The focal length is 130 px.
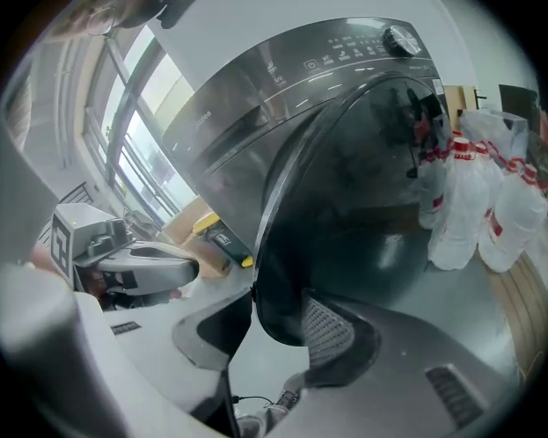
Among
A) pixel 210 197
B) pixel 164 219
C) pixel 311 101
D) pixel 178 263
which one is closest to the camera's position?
pixel 178 263

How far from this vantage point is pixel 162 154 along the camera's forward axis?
1.408 m

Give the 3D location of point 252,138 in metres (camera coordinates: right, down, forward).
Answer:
(-0.036, -0.132, 0.196)

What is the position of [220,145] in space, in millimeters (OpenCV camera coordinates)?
(-95, -129, 207)

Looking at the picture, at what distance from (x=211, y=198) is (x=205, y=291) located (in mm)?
1306

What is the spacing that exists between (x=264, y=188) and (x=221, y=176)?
0.089m

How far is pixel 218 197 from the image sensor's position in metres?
0.276

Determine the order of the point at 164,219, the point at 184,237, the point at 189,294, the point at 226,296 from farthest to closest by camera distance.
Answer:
1. the point at 164,219
2. the point at 189,294
3. the point at 184,237
4. the point at 226,296

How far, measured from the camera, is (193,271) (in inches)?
5.07

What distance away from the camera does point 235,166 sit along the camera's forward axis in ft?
0.753

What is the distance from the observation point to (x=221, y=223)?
0.825 m

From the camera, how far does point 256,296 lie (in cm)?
9.6

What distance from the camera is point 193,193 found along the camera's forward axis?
172.8cm

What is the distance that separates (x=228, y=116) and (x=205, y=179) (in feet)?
0.438

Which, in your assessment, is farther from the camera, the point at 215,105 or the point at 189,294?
the point at 189,294

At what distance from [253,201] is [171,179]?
6.822ft

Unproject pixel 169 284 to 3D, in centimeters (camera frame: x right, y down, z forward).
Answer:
(-11.3, 7.0, 11.2)

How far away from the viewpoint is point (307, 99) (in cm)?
15.3

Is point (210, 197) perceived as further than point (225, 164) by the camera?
Yes

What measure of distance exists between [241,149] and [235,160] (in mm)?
23

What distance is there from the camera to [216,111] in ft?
0.563

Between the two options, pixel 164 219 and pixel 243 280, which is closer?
pixel 243 280

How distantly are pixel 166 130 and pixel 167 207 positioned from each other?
2.492 metres
